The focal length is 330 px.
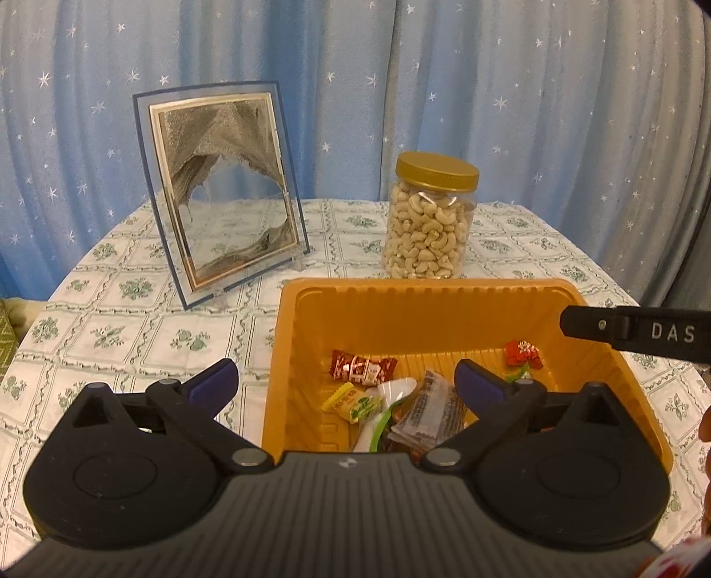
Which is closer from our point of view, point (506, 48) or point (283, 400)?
point (283, 400)

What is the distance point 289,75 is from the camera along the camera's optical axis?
52.1 centimetres

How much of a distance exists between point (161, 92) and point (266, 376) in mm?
280

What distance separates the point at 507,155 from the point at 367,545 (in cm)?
72.7

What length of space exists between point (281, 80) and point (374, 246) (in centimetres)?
37.0

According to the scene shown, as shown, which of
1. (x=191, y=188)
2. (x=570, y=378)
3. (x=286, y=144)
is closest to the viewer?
(x=570, y=378)

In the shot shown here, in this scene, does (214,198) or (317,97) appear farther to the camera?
(317,97)

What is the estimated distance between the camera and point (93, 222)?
1.927 ft

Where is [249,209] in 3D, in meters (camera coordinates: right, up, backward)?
(-0.104, 0.078, -0.341)

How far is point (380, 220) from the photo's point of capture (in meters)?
0.53

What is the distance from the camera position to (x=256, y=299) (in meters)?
0.34

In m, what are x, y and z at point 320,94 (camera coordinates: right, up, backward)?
(-0.043, 0.314, -0.490)

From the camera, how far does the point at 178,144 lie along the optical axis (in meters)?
0.27

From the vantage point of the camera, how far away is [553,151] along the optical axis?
2.176ft

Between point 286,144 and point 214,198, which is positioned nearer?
point 214,198

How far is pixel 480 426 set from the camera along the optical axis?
70 mm

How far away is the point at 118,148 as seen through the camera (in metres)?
0.51

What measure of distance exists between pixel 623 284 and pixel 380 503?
1.37 meters

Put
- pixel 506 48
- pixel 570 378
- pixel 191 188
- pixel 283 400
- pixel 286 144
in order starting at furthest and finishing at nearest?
pixel 506 48 → pixel 286 144 → pixel 191 188 → pixel 570 378 → pixel 283 400

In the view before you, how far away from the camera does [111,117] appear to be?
0.47 metres

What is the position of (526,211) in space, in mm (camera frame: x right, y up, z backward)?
(380, 148, -615)

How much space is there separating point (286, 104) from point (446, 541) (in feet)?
2.12

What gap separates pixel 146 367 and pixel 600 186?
99.3cm
